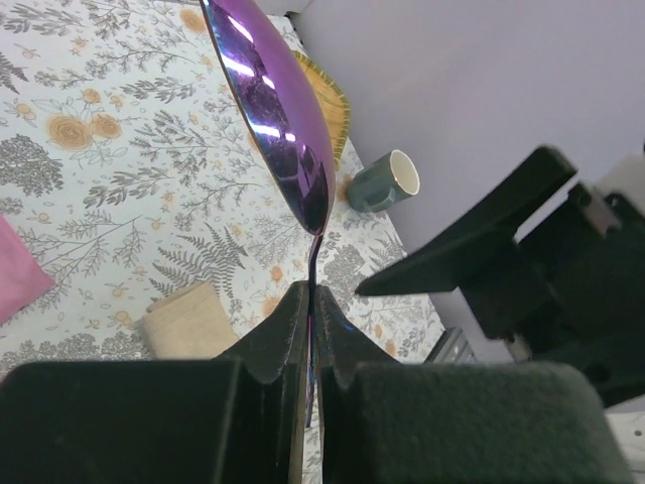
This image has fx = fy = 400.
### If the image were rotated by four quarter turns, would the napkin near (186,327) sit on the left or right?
left

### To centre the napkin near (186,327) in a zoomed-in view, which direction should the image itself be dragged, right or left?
right

